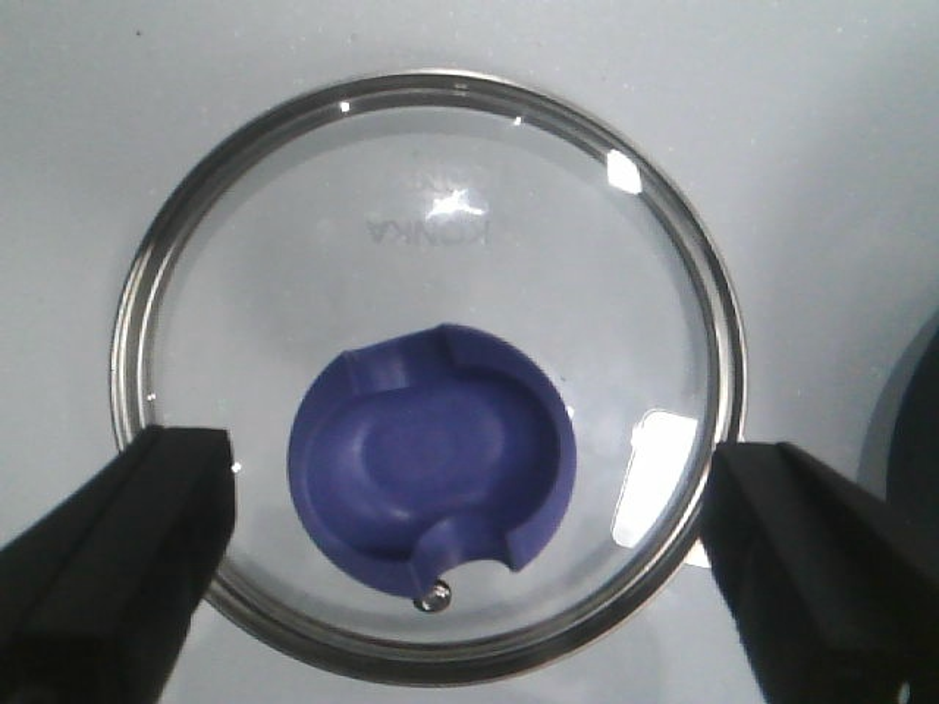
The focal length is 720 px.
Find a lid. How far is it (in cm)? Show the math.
Position in the image: (389, 209)
Edges: (278, 108), (587, 641)
Size in the image = sqrt((587 - 278)^2 + (641 - 108)^2) = 616 px
Actual size: about 17.6 cm
Distance from the camera = focal length * actual size / size in the image = 720 * 17.6 / 616 = 20.6 cm
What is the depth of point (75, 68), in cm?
19.4
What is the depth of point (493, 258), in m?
0.204
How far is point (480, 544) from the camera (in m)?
0.155
